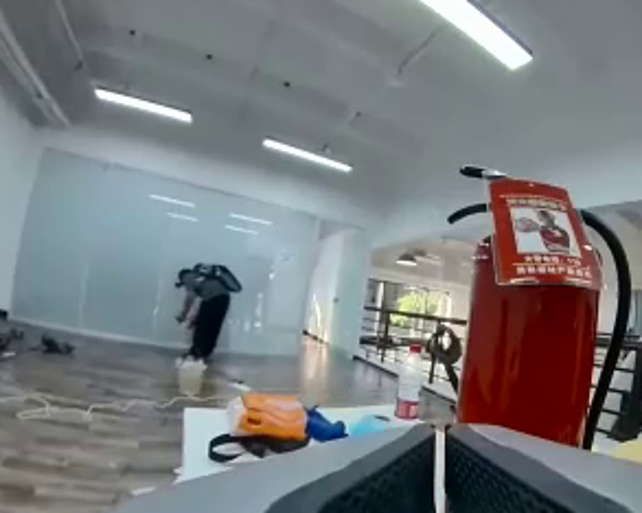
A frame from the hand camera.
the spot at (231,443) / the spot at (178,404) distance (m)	2.56
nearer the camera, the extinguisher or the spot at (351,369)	extinguisher
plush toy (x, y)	Plush toy not visible
